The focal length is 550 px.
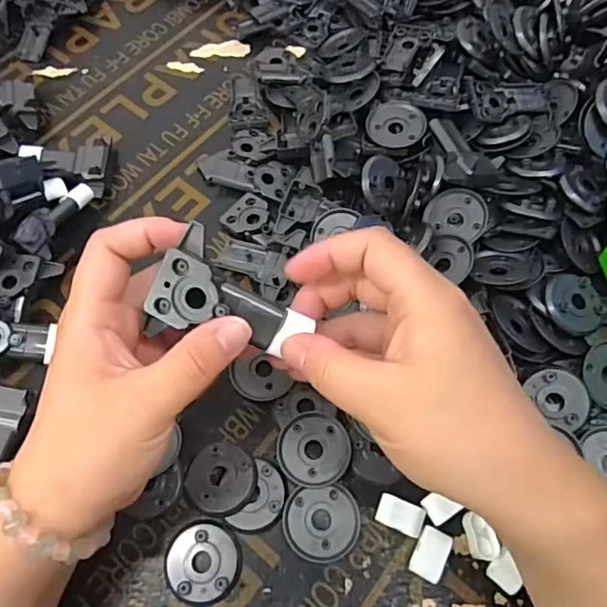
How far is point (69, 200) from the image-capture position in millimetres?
385

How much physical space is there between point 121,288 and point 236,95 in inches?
10.14

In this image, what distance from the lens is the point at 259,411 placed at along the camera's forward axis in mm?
350

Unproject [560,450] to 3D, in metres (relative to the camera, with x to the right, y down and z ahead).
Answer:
(0.101, 0.057, 0.219)

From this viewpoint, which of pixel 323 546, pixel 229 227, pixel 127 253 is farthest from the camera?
pixel 229 227

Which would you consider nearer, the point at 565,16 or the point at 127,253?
the point at 127,253

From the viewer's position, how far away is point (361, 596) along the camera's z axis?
311mm

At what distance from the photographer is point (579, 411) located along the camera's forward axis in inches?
13.26

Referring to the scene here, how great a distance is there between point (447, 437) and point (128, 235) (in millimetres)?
161

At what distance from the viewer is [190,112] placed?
0.448 m

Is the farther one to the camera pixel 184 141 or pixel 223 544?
pixel 184 141

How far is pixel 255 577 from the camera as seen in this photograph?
0.312m

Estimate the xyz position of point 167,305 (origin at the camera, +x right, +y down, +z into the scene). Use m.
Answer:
(-0.062, 0.001, 0.250)

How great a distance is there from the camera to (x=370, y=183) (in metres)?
0.375

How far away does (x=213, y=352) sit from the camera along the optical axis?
9.48 inches

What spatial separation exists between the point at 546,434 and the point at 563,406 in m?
0.140

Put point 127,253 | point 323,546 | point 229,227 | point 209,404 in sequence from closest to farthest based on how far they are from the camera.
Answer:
point 127,253, point 323,546, point 209,404, point 229,227

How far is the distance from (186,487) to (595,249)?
321 mm

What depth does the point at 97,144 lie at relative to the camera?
40.7 cm

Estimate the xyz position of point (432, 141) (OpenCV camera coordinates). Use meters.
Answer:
(0.094, -0.119, 0.398)

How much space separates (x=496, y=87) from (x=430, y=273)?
25.2 centimetres

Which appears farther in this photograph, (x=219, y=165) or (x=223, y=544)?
(x=219, y=165)
